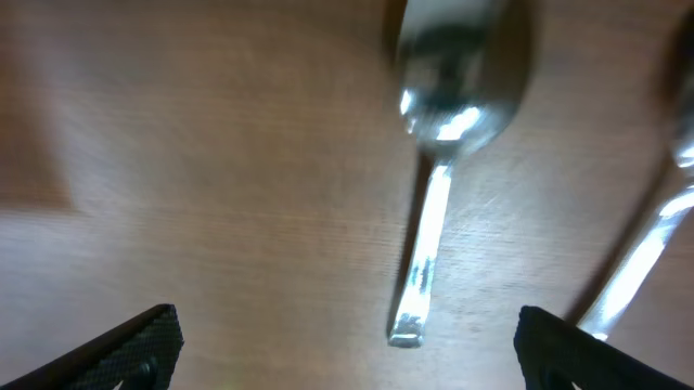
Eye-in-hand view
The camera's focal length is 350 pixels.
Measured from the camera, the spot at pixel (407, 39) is 10.8 cm away.
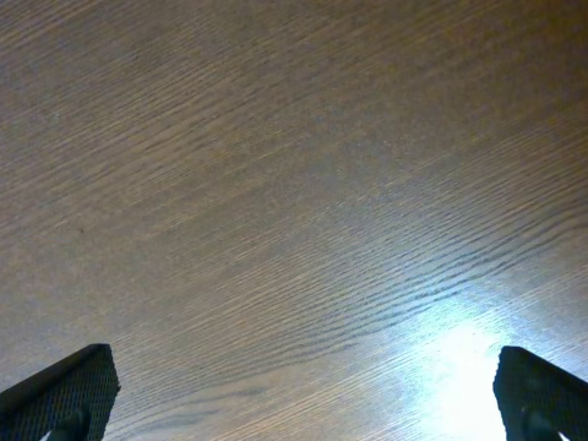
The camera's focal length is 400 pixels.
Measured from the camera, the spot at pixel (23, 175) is 25.6 cm away.
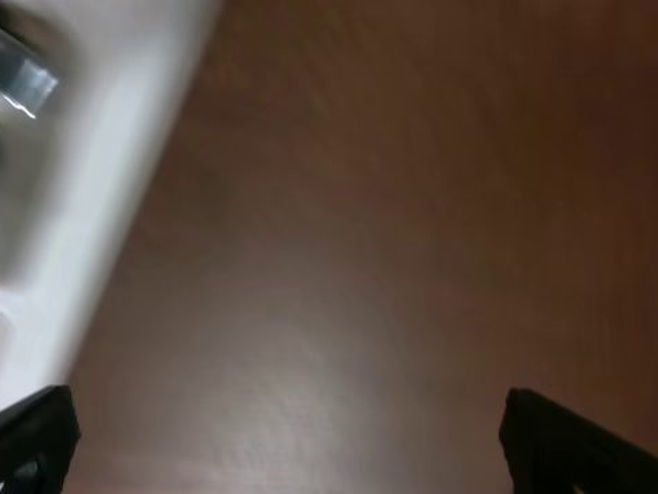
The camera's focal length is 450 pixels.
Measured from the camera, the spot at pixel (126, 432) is 19.2 cm away.
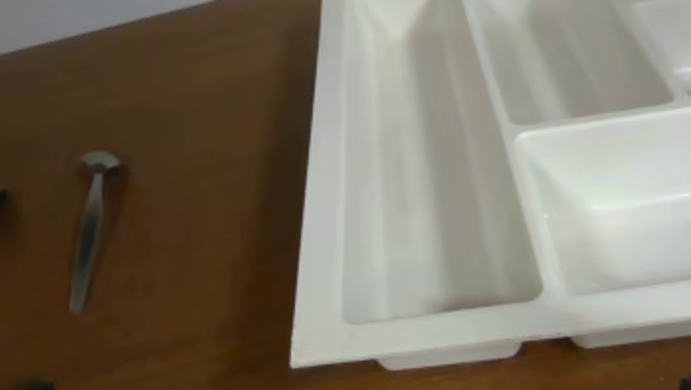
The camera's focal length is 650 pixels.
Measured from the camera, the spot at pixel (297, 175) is 37.5 cm away.
